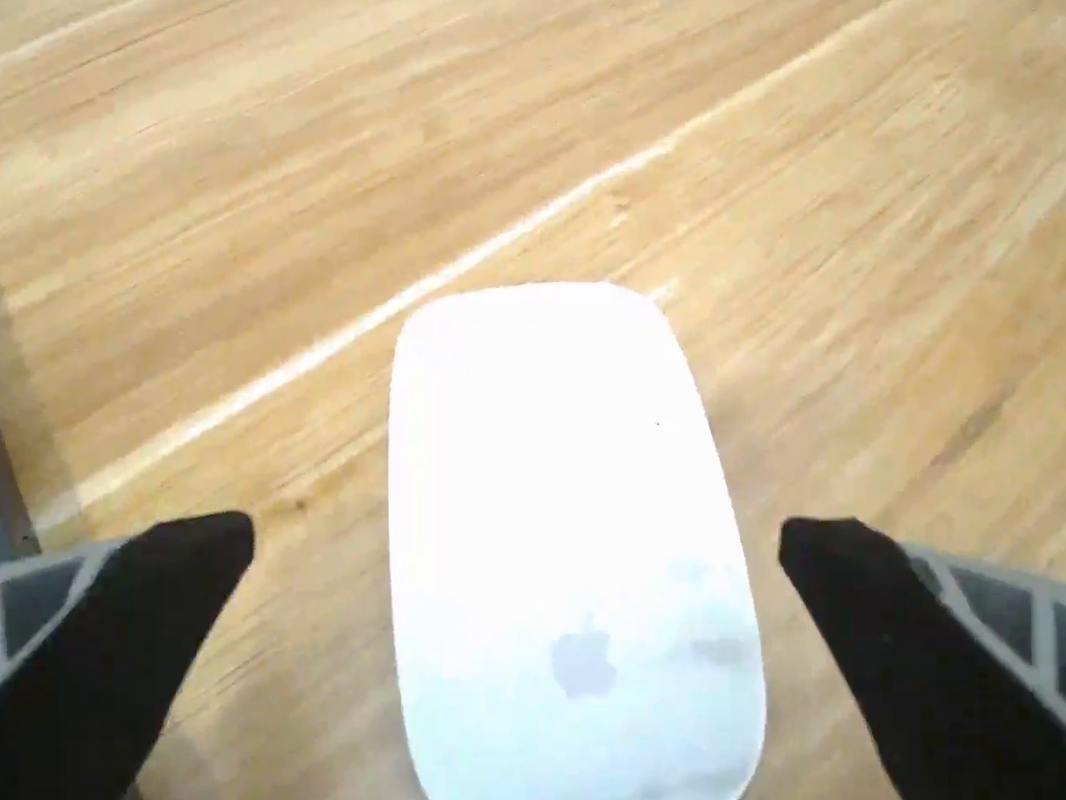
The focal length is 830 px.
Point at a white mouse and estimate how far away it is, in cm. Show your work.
Location: (581, 679)
Endpoints: (391, 589), (743, 555)
Span in pixels = sqrt((743 - 391)^2 + (589 - 555)^2) = 354 px
True span ≈ 5.7 cm
Distance from the camera = focal length * true span / span in pixels = 830 * 5.7 / 354 = 13.4 cm
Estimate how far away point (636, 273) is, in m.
0.199
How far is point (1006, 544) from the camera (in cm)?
14.9
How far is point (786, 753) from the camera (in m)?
0.127
